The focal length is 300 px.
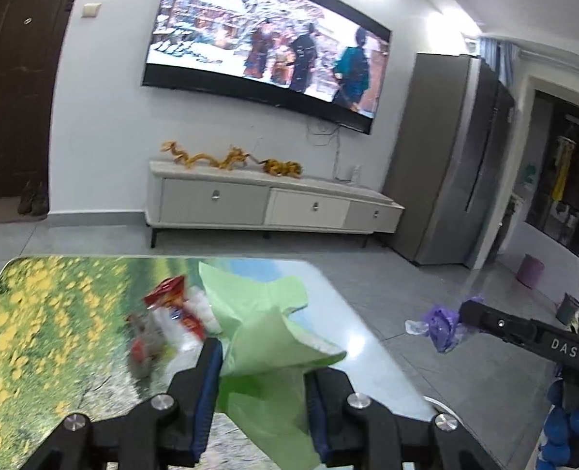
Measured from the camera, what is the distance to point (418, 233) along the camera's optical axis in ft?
7.03

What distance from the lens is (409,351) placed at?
115.9 centimetres

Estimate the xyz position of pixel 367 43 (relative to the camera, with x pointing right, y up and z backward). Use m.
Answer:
(0.569, 1.350, -1.718)

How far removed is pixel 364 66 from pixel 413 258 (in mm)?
1467

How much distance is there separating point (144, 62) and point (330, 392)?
5.352 ft

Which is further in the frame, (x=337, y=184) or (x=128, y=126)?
(x=337, y=184)

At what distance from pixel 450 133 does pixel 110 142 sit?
2210 mm

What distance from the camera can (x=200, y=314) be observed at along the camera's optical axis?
1.113ft

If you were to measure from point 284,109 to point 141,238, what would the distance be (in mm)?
1118

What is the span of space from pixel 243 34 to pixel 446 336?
170.4 centimetres

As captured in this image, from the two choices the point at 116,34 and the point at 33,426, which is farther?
the point at 116,34

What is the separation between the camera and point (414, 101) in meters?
2.12

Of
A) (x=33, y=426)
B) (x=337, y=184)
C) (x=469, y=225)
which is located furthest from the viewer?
(x=469, y=225)

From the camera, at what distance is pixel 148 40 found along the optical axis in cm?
119.3

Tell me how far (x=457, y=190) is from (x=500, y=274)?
1.71 meters

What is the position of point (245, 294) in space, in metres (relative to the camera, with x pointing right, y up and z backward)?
(-0.020, -0.027, -0.132)

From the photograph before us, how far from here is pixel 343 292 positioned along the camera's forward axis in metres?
1.49

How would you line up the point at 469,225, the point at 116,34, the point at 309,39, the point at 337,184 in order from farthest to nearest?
the point at 469,225 → the point at 337,184 → the point at 309,39 → the point at 116,34

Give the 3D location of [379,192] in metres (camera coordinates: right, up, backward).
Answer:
(0.773, 0.372, -2.461)

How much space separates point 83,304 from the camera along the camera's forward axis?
317 mm

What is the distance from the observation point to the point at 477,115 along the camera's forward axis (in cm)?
176.4

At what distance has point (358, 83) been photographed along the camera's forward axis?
1.83 metres
